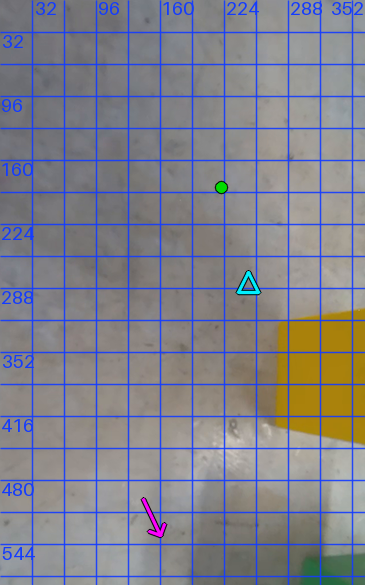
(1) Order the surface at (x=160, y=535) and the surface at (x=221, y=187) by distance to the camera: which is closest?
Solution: Going with the surface at (x=160, y=535).
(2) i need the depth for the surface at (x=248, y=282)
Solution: I'd estimate 114 mm.
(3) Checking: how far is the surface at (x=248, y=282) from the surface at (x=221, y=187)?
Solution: Around 27 mm, point to point.
